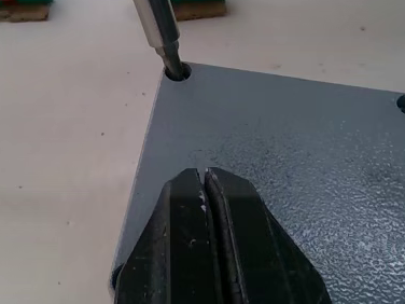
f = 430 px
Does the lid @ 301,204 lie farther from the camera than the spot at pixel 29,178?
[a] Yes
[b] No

[b] No

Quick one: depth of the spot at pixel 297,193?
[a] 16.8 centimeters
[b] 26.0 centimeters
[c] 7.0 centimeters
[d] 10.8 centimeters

[d] 10.8 centimeters

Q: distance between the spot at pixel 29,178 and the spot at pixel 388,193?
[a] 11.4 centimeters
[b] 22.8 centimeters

[a] 11.4 centimeters

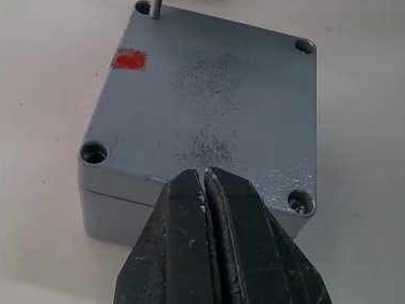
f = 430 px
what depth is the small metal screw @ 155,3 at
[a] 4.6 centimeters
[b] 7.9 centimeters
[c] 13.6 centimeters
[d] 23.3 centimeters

[c] 13.6 centimeters

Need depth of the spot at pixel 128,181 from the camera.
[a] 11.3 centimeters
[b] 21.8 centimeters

[a] 11.3 centimeters

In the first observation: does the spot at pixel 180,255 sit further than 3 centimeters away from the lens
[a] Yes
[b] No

[a] Yes

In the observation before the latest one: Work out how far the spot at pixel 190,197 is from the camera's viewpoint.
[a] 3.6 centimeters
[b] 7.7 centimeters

[b] 7.7 centimeters

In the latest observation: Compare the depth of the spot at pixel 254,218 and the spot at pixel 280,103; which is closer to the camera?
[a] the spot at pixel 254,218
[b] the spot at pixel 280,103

[a] the spot at pixel 254,218

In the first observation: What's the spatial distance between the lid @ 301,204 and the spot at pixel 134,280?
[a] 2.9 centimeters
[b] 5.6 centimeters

[b] 5.6 centimeters

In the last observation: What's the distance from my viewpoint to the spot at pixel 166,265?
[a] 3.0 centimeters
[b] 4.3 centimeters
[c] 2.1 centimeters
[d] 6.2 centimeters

[d] 6.2 centimeters

